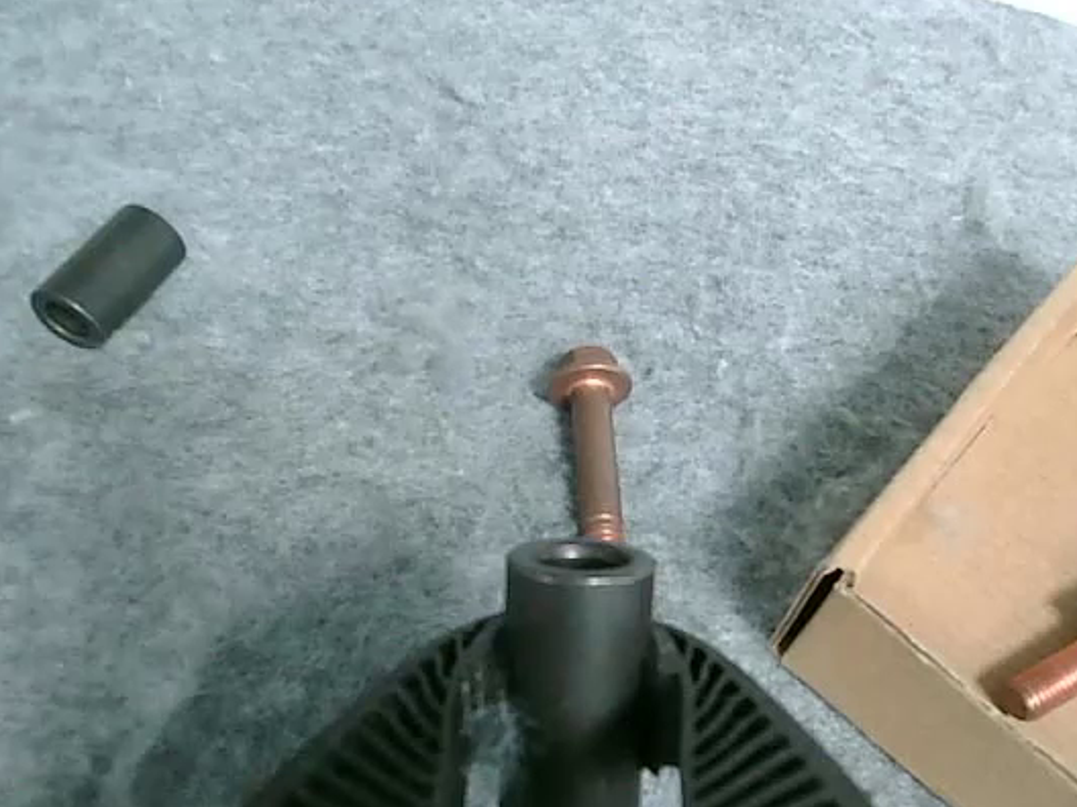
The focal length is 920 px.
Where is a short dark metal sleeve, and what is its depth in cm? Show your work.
Pixel: (109, 276)
Edges: (54, 331), (164, 221)
Apparent size = √((164 - 54)² + (331 - 221)²) = 156 px
True size ≈ 3.6 cm
Distance from the camera = focal length × true size / apparent size = 920 × 3.6 / 156 = 21.2 cm
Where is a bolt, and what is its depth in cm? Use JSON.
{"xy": [590, 382], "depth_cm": 21.5}
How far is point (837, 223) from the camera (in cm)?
28.2
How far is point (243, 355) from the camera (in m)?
0.217
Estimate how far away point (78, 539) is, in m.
0.185
